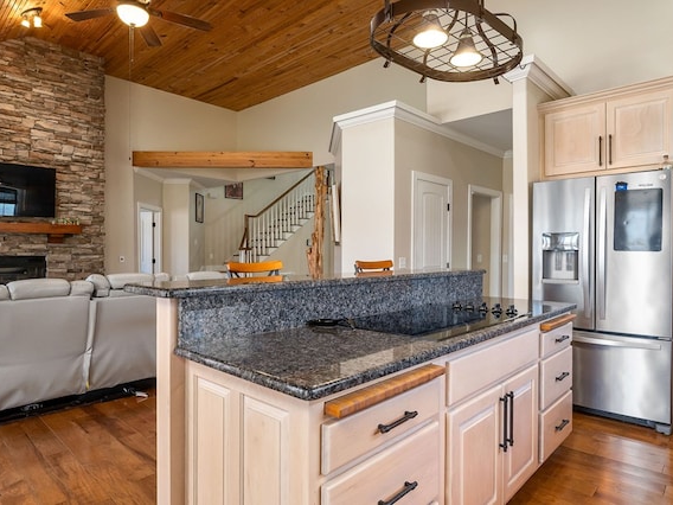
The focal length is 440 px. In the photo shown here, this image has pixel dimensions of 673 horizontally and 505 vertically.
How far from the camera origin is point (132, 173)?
282 inches

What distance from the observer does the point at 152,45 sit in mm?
4423

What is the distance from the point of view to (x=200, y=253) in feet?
31.7

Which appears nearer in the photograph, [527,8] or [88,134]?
[527,8]

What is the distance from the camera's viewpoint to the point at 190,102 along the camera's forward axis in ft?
26.3

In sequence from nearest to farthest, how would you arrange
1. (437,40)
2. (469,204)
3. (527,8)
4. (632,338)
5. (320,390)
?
(320,390) → (437,40) → (632,338) → (527,8) → (469,204)

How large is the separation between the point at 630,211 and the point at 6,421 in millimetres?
4675

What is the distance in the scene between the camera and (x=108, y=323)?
3.39m

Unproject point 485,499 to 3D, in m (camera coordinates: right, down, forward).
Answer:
(0.59, 0.98, 1.74)

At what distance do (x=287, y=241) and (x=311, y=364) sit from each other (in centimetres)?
788

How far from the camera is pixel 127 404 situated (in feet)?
11.2

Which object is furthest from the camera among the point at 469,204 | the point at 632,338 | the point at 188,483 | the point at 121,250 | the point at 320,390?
the point at 121,250

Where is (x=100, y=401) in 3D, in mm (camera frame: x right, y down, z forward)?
(-1878, 1182, 3490)

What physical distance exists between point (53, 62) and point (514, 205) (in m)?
6.25

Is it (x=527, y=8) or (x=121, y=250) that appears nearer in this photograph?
(x=527, y=8)

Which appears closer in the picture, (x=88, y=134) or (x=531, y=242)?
(x=531, y=242)

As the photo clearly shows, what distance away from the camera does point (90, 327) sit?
331 centimetres

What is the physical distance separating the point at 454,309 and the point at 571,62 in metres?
3.50

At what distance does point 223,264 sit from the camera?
399 inches

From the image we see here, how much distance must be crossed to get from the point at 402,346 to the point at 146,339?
9.41ft

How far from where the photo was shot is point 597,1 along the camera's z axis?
4212 mm

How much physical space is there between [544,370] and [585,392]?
1.45 m

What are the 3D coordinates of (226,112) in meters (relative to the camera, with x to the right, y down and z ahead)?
(-2.14, -2.75, 8.58)
